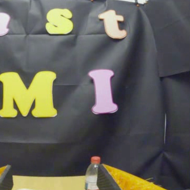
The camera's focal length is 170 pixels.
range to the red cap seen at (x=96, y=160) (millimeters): 531
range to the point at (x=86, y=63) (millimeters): 1075
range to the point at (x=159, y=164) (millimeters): 996
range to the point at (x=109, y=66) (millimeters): 1097
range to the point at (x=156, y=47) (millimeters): 1128
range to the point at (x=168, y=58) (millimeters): 1017
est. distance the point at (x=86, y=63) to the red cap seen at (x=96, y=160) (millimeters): 730
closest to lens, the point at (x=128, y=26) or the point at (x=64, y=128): point at (x=64, y=128)
